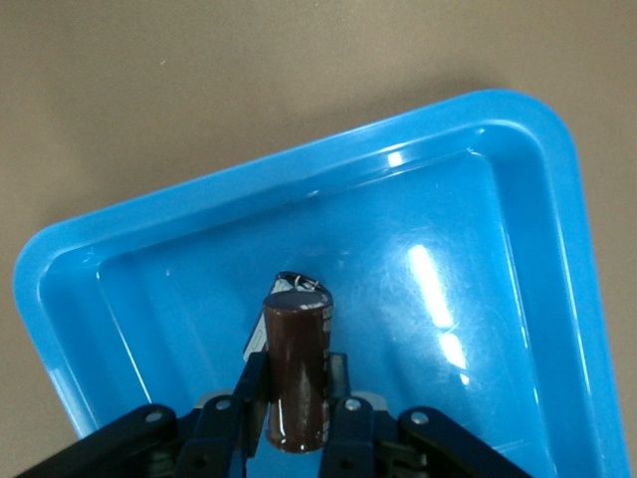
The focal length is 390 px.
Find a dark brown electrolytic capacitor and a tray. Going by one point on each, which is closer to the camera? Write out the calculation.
Dark brown electrolytic capacitor: pixel (297, 314), depth ≈ 14.2 cm
Tray: pixel (436, 216), depth ≈ 19.2 cm
Comparison: 14.2 < 19.2
Closer: dark brown electrolytic capacitor
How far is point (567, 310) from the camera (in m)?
0.17
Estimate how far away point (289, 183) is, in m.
0.16
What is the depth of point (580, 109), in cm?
18.1
